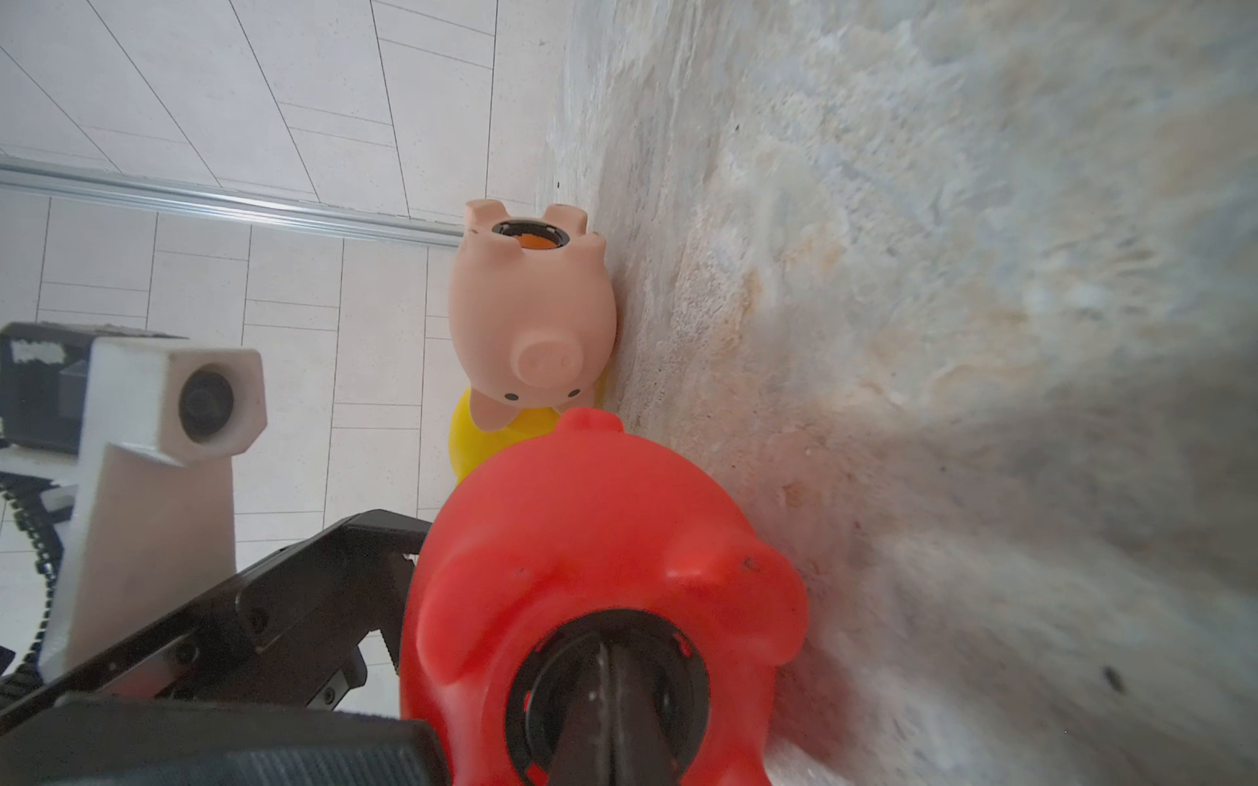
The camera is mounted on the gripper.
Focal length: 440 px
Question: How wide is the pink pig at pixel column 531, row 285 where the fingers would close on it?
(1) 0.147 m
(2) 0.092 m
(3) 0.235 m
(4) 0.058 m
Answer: 2

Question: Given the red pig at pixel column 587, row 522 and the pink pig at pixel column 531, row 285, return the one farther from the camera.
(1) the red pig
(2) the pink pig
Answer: 2

